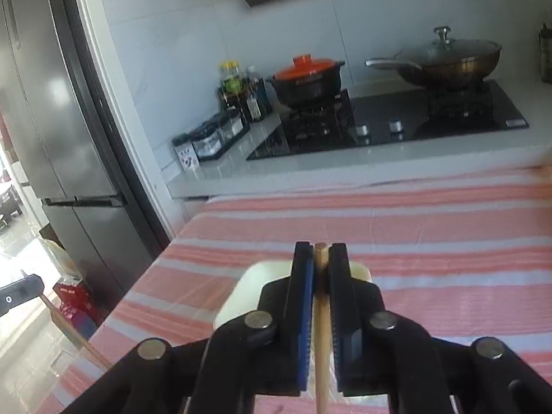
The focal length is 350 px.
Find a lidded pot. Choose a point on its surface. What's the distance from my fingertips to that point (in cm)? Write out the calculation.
Where the fingertips would meet: pixel (321, 255), depth: about 12.9 cm
Lidded pot: pixel (308, 84), depth: about 96.9 cm
Forward = object depth - fingertip depth = 96.9 - 12.9 = 84.0 cm
Right of the fingertips: about -3.0 cm
Down from the fingertips: about -25.4 cm
Distance = sqrt(forward^2 + right^2 + down^2) = sqrt(84.0^2 + (-3.0)^2 + (-25.4)^2) = 87.8 cm
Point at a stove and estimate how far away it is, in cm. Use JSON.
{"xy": [397, 123], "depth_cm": 83.8}
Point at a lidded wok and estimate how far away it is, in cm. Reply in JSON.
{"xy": [448, 61], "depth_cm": 76.5}
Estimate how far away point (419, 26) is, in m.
1.108
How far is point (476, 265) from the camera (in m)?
0.464
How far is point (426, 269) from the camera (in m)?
0.494
